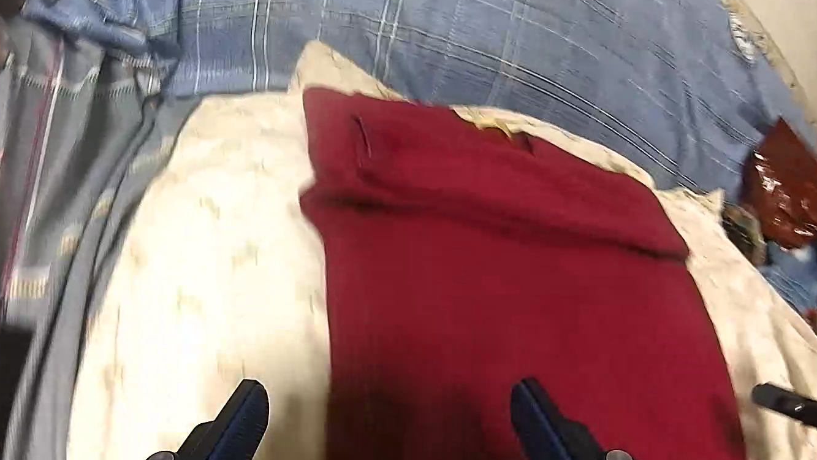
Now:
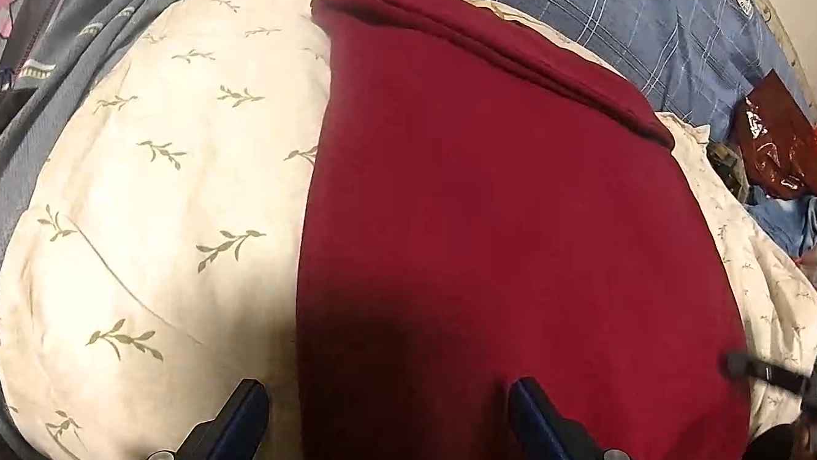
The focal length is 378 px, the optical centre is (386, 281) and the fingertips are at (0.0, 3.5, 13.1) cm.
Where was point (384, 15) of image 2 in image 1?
[380, 203]
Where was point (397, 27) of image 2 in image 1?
[395, 214]
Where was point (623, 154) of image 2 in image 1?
[634, 281]
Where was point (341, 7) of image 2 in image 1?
[333, 199]
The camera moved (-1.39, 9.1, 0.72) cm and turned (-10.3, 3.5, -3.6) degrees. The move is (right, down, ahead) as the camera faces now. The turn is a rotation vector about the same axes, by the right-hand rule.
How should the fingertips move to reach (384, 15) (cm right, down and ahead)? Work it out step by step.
Match in image 1: (380, 203)
Lens distortion: too large to triangulate
Estimated depth ~ 20.6 cm
Right of the camera ~ -0.1 cm
Down from the camera ~ -17.7 cm
Offset = (right, down, depth) - fingertips = (-0.1, -17.7, 20.6) - (0.0, 3.5, 13.1) = (-0.1, -21.2, 7.5) cm
Between the fingers? no
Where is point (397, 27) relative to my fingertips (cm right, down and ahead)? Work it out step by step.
Match in image 1: (395, 214)
Lens distortion: too large to triangulate
Estimated depth ~ 21.2 cm
Right of the camera ~ 0.7 cm
Down from the camera ~ -17.0 cm
Offset = (right, down, depth) - fingertips = (0.7, -17.0, 21.2) - (0.0, 3.5, 13.1) = (0.7, -20.5, 8.1) cm
Between the fingers? no
